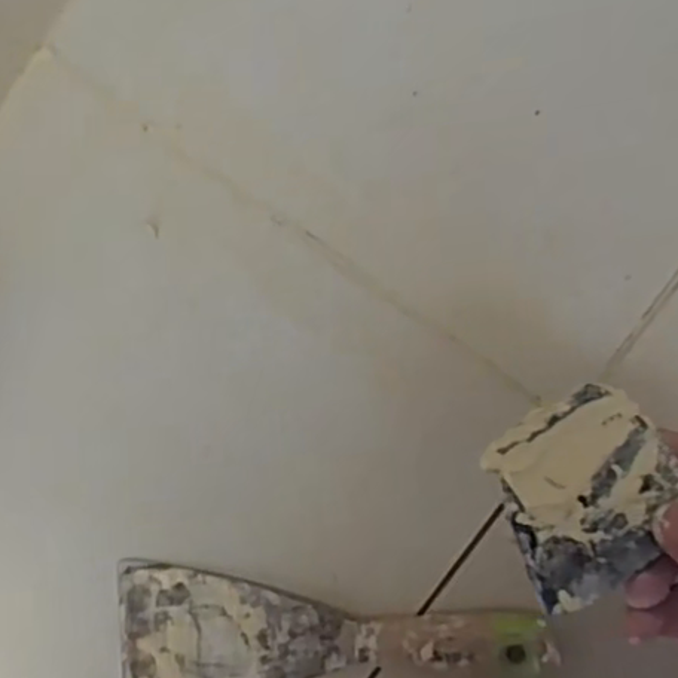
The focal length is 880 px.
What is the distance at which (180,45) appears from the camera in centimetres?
40.0

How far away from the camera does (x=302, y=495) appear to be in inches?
16.99

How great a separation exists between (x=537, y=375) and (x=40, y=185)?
25.3 cm

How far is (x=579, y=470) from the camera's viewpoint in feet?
1.048

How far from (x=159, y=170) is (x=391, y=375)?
14.8 centimetres

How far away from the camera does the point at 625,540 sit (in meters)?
0.321

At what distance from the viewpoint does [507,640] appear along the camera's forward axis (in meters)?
0.417

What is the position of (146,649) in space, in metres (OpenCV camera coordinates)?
(-0.095, 0.150, 0.441)

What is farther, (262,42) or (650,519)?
(262,42)

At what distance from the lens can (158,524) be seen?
0.433 metres

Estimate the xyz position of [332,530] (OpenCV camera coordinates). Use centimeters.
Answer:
(-0.4, 9.0, 43.4)

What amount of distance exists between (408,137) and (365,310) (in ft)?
0.274

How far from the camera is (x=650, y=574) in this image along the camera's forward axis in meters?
0.322

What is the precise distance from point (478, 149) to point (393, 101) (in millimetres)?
45

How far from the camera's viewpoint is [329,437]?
0.428 metres

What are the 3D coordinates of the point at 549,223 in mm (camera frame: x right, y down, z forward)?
(96, -54, 407)

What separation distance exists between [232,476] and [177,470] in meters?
0.027

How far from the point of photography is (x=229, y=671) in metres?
0.438

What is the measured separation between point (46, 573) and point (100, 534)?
0.034 meters

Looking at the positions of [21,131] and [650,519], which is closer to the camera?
[650,519]

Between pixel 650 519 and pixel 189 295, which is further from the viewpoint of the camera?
pixel 189 295
